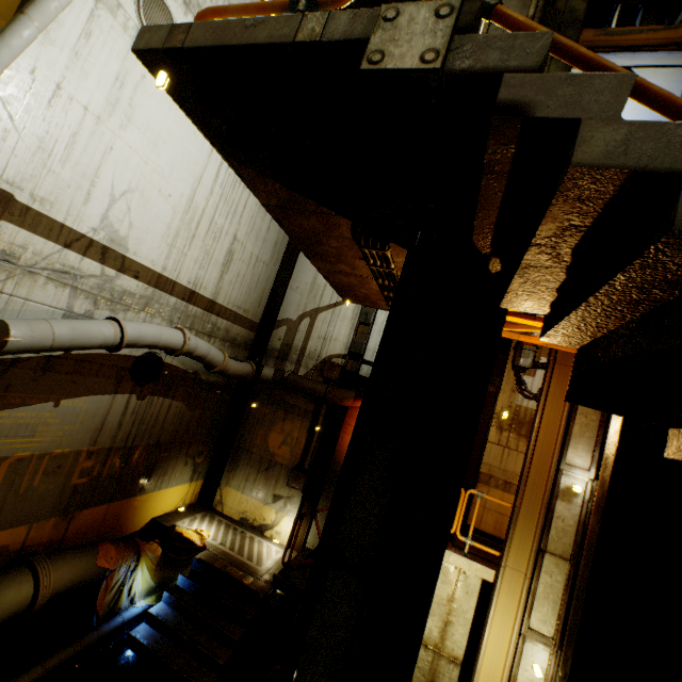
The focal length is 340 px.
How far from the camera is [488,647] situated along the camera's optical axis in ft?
20.4

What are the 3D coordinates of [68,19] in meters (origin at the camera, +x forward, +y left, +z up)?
(5.18, 4.13, 4.88)

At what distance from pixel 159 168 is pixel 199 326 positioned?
3.88 meters

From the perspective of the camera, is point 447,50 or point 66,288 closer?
point 447,50

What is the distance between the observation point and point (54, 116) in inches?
209

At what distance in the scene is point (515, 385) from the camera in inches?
371

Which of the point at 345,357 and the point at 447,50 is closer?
the point at 447,50

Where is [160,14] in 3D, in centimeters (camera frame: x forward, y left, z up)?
(631, 334, 605)

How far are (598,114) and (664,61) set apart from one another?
208 inches

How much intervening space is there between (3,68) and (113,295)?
3.62 meters

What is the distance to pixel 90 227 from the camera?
6172mm

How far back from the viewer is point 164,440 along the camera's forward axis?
30.1 feet

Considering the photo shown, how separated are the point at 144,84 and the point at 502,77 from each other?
741cm

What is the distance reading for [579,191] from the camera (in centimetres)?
160

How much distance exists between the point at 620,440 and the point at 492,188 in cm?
291

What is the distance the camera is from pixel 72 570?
6273 mm

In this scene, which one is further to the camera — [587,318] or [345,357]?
[345,357]

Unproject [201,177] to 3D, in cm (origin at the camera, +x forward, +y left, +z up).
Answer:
(814, 332, 390)

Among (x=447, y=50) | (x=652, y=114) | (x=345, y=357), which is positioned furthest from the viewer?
(x=345, y=357)

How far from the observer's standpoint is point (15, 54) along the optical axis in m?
4.38

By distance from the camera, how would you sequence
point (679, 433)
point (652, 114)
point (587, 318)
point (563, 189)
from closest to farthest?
1. point (563, 189)
2. point (587, 318)
3. point (679, 433)
4. point (652, 114)

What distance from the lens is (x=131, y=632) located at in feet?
22.6

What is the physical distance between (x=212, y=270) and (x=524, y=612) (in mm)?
10129
